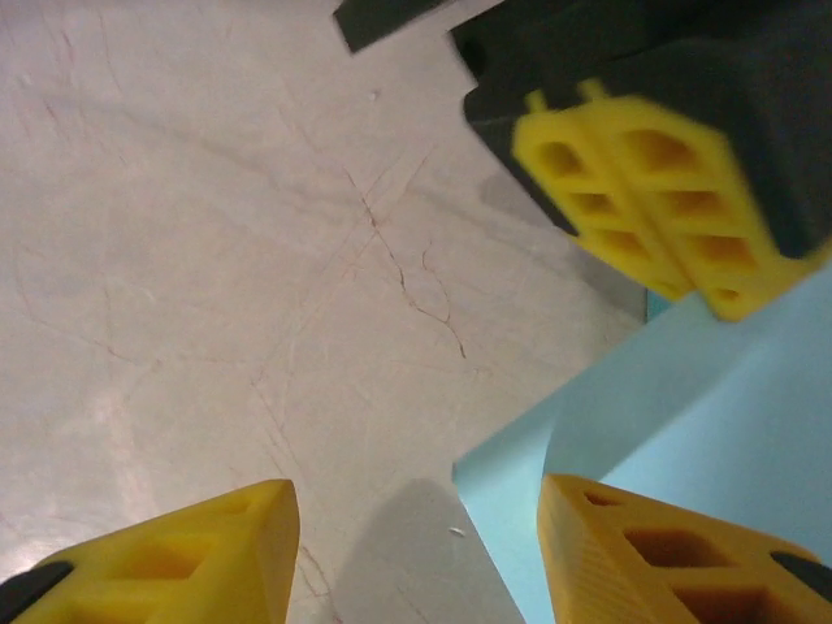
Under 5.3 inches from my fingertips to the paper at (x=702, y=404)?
yes

